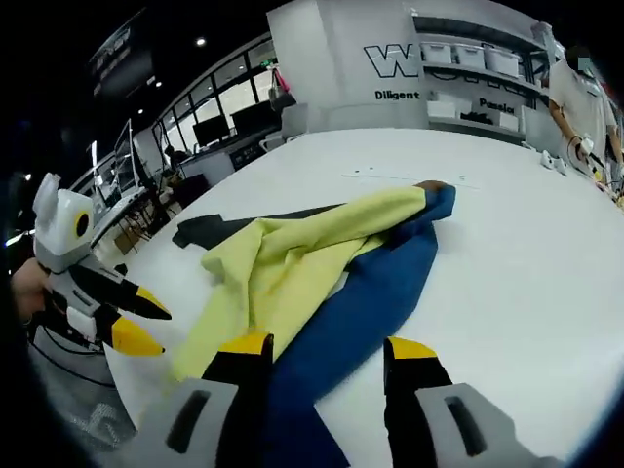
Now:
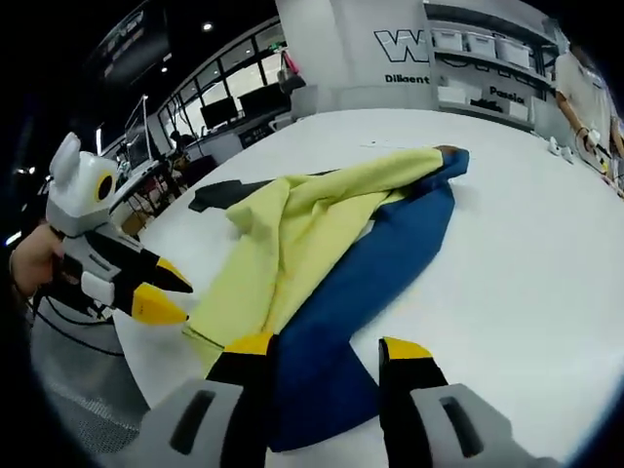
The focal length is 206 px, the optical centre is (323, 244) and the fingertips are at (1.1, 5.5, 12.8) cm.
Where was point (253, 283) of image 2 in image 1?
[225, 336]
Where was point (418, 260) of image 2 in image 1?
[397, 313]
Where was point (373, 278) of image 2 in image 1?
[349, 335]
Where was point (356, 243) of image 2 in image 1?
[328, 300]
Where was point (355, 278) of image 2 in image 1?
[328, 336]
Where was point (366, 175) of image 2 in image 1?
[341, 220]
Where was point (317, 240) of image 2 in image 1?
[290, 290]
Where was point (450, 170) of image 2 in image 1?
[434, 212]
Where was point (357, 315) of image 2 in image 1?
[329, 376]
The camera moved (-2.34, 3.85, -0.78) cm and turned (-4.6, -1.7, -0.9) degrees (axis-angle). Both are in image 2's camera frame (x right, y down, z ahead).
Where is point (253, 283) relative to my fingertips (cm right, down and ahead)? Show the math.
Same point in image 1: (225, 336)
Lens distortion: too large to triangulate
Depth ≈ 18.6 cm
Right of the camera ≈ -6.8 cm
Down from the camera ≈ 3.7 cm
From the fingertips = (right, down, depth) − fingertips = (-6.8, 3.7, 18.6) − (1.1, 5.5, 12.8) = (-7.9, -1.8, 5.8) cm
Between the fingers? no
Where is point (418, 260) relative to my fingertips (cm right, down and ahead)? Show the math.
Same point in image 1: (397, 313)
Lens distortion: too large to triangulate
Depth ≈ 16.6 cm
Right of the camera ≈ 8.3 cm
Down from the camera ≈ 1.4 cm
From the fingertips = (right, down, depth) − fingertips = (8.3, 1.4, 16.6) − (1.1, 5.5, 12.8) = (7.2, -4.1, 3.8) cm
Between the fingers? no
